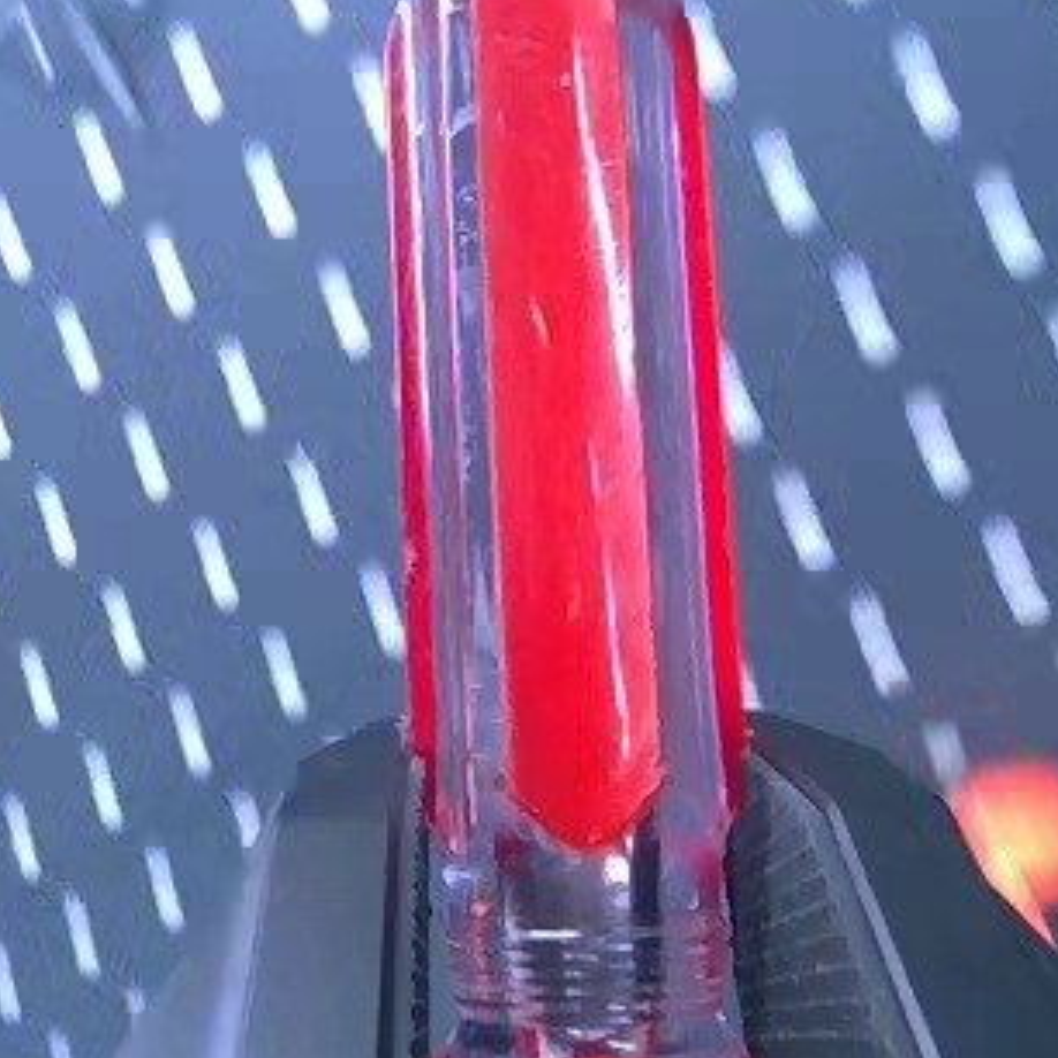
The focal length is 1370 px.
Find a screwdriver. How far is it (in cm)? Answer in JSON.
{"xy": [568, 503], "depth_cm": 8.9}
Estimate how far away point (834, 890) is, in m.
0.07
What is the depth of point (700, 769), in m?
0.09
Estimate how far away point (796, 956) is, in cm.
7.9
